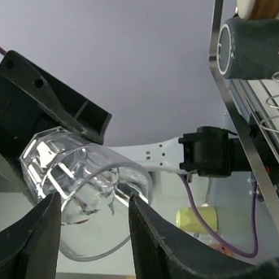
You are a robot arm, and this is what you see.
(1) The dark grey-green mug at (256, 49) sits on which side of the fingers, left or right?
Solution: right
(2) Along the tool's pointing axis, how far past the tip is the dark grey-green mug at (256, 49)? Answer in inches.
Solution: 11 inches
